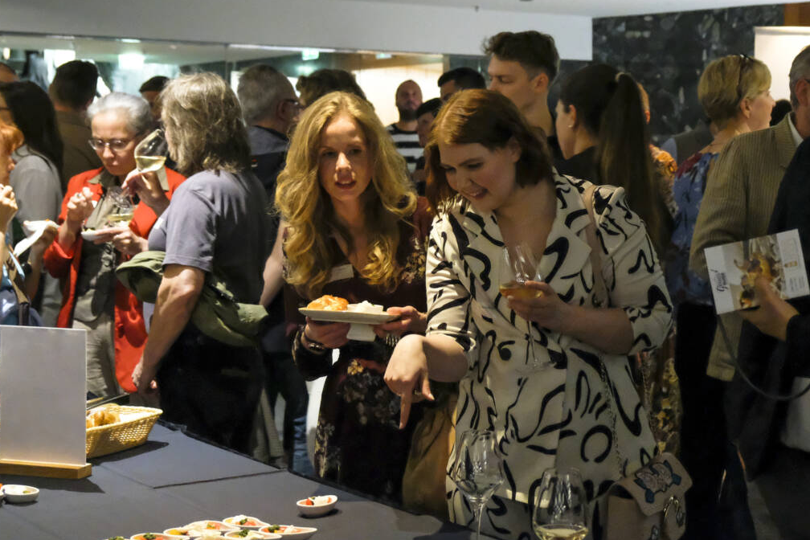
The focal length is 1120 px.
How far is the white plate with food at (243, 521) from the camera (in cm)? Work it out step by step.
Endpoints: (225, 518), (268, 526)
True size ~ 7.4 cm
Apparent size = sqrt((268 - 225)**2 + (526 - 518)**2) = 44 px
Depth = focal length * true size / apparent size = 1120 * 7.4 / 44 = 188.4 cm
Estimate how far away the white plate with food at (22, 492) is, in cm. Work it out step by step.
Endpoints: (2, 491), (39, 492)
True size ~ 7.0 cm
Apparent size = sqrt((39 - 2)**2 + (492 - 491)**2) = 37 px
Depth = focal length * true size / apparent size = 1120 * 7.0 / 37 = 211.9 cm
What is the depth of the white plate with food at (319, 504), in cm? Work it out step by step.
Endpoints: (295, 504), (337, 501)
True size ~ 7.4 cm
Apparent size = sqrt((337 - 295)**2 + (504 - 501)**2) = 42 px
Depth = focal length * true size / apparent size = 1120 * 7.4 / 42 = 197.3 cm
